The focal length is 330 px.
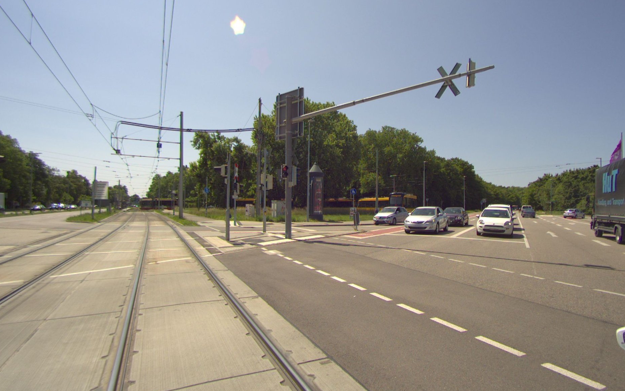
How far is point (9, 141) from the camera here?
7831 cm

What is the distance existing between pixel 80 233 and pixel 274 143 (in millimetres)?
36910

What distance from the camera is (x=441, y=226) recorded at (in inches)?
797

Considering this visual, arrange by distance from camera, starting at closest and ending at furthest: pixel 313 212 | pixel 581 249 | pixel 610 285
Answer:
1. pixel 610 285
2. pixel 581 249
3. pixel 313 212

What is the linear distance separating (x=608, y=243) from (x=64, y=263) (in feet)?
64.4

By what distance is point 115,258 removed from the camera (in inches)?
355

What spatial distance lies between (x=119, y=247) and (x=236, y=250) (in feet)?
13.1

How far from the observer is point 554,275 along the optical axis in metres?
7.10

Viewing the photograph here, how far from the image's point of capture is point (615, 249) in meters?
11.9

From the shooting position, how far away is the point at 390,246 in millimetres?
11303

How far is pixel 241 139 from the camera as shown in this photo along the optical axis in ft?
173

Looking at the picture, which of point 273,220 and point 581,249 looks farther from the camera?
point 273,220

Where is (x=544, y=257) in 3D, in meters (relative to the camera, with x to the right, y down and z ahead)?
(6.74, 1.73, 9.64)

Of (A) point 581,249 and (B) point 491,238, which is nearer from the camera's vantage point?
(A) point 581,249

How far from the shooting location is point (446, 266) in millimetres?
8029

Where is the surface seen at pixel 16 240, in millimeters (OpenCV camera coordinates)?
(-11195, 1636, 12494)

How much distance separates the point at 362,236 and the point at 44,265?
37.3 feet

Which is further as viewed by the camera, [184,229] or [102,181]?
[102,181]

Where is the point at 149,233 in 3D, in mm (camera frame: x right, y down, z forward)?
(-8020, 1791, 16295)

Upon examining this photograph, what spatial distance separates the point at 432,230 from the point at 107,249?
1503cm

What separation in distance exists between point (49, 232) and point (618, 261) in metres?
22.4

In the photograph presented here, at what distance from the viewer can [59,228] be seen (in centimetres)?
1844

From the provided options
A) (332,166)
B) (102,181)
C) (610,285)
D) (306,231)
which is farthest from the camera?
(332,166)
